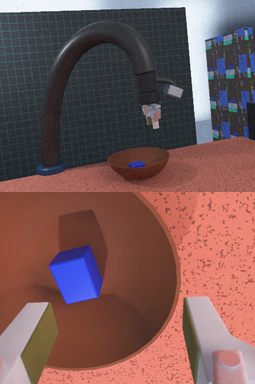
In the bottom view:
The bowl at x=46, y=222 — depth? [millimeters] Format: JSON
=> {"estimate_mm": 211}
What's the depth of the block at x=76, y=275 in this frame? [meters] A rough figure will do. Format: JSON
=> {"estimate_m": 0.20}
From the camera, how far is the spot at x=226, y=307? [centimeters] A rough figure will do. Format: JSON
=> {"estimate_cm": 25}
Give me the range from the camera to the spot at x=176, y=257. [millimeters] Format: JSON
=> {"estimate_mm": 171}
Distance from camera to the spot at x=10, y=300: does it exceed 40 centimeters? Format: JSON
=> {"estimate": false}
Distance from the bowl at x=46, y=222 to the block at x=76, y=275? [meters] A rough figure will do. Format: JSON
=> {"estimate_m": 0.05}
